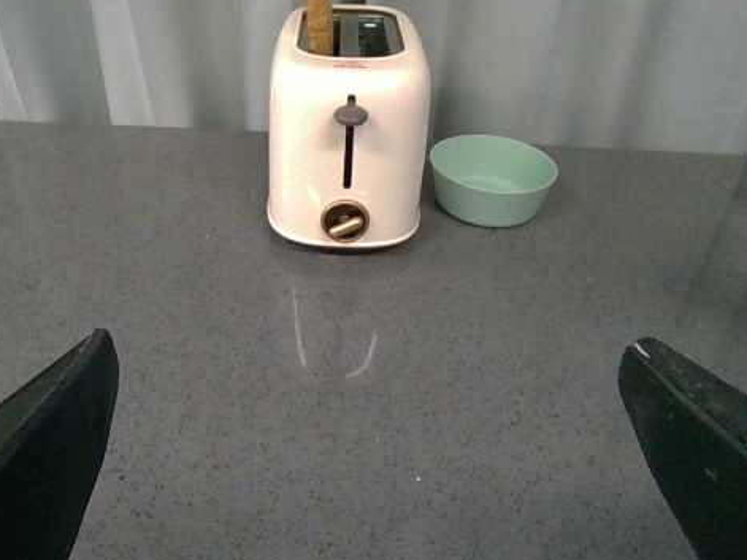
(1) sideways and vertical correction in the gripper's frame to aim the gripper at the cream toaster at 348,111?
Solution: 0.022 meters to the right and 0.092 meters down
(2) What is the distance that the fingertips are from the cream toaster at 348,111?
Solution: 0.377 meters
